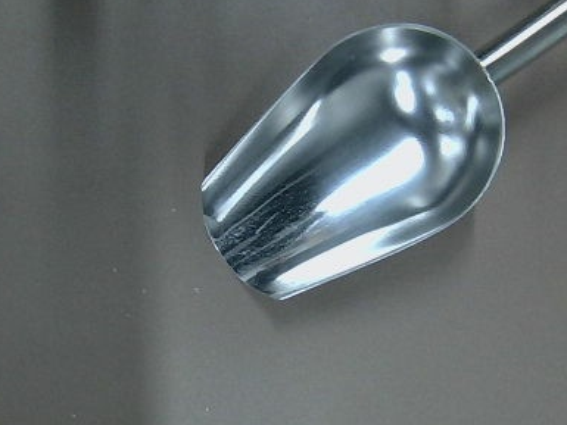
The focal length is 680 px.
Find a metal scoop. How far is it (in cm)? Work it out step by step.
Location: (374, 153)
Edge pixels: (376, 27), (501, 151)
Apparent span = sqrt((501 - 376)^2 + (151 - 27)^2) = 176 px
True span ≈ 7.9 cm
Distance from the camera = focal length * true span / apparent span = 680 * 7.9 / 176 = 30.5 cm
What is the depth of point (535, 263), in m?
0.348
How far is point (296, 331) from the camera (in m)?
0.353
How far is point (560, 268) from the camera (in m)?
0.348
